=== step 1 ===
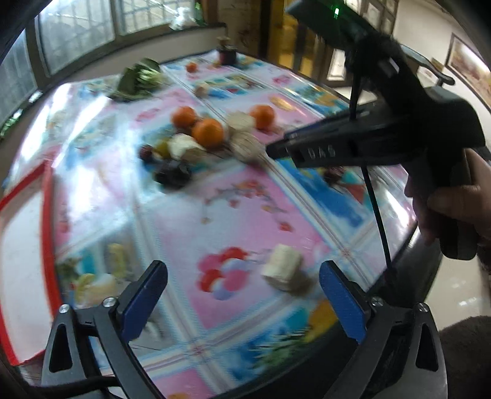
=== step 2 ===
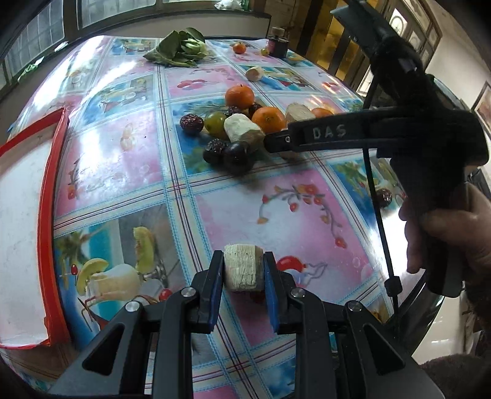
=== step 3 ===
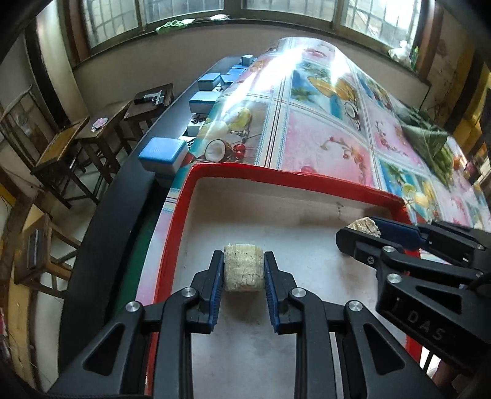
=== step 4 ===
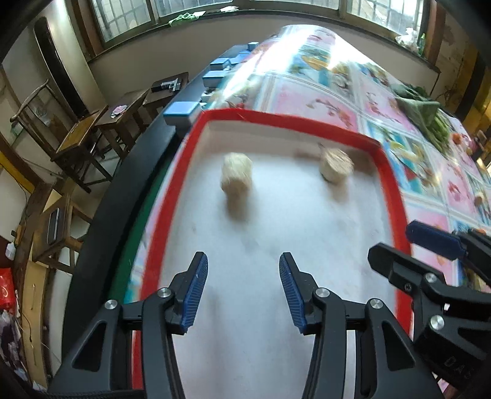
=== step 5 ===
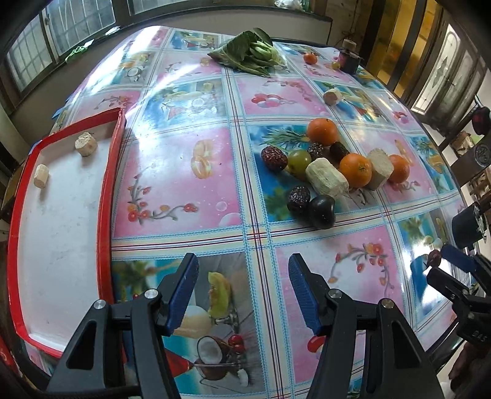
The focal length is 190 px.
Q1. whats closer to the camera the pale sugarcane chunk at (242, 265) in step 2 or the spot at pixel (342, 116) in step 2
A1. the spot at pixel (342, 116) in step 2

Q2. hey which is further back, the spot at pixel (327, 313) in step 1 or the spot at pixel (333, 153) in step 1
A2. the spot at pixel (327, 313) in step 1

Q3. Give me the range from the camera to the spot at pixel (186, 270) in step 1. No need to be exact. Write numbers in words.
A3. six inches

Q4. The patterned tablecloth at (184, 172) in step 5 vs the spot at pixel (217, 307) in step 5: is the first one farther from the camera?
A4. yes

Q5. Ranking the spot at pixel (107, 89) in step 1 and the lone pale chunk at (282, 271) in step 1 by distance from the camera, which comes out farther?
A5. the spot at pixel (107, 89) in step 1

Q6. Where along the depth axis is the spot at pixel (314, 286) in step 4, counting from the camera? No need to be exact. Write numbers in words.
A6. three inches

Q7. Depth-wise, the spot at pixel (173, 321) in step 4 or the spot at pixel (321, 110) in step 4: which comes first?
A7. the spot at pixel (173, 321) in step 4

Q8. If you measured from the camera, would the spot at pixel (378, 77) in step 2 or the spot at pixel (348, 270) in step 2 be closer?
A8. the spot at pixel (378, 77) in step 2

